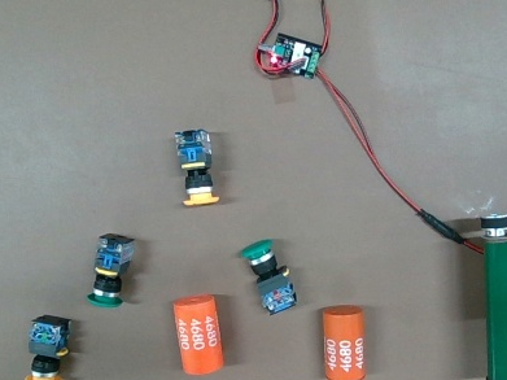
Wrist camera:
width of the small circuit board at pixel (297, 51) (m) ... 0.034
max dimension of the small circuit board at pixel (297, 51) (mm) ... 50
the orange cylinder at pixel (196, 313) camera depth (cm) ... 54.5
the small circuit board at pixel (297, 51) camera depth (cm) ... 52.7
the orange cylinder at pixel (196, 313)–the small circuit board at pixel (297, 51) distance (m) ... 0.299
